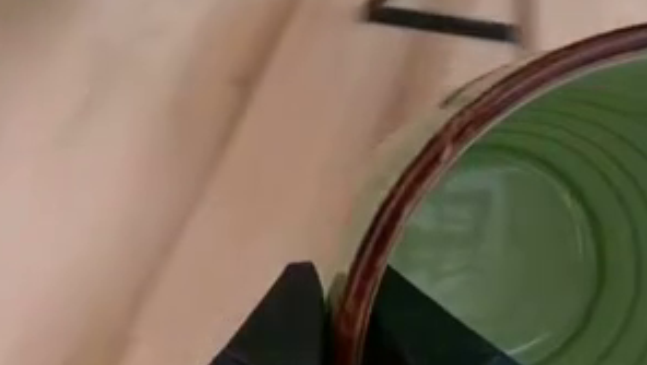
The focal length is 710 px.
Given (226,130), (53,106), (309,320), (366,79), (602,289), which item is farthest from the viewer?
(366,79)

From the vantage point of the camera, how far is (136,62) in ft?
1.157

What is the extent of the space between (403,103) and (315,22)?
0.067 meters

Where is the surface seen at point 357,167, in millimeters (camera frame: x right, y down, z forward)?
(17, -9, 385)

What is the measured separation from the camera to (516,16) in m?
0.266

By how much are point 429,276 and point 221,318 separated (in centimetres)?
20.4

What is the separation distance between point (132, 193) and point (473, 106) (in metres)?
0.276

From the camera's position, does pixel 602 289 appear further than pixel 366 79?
No

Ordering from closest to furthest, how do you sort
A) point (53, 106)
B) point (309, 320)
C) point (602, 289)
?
point (309, 320) < point (602, 289) < point (53, 106)

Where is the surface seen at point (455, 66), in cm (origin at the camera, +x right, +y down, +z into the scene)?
(7.6, -6.8, 41.7)

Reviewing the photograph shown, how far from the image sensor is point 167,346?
336 millimetres

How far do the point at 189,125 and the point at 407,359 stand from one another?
0.966ft

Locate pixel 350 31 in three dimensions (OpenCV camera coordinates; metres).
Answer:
(0.015, -0.085, 0.397)

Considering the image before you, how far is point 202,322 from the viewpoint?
1.126 feet

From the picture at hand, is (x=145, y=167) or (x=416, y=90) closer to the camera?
(x=145, y=167)

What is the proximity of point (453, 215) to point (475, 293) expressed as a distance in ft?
0.062

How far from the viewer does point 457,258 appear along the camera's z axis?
162 mm

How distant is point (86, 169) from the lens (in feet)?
1.099

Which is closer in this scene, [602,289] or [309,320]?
[309,320]

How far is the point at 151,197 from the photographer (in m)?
0.344

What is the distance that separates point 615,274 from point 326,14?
0.883 ft

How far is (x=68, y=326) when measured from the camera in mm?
321

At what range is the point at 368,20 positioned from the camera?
1.317ft
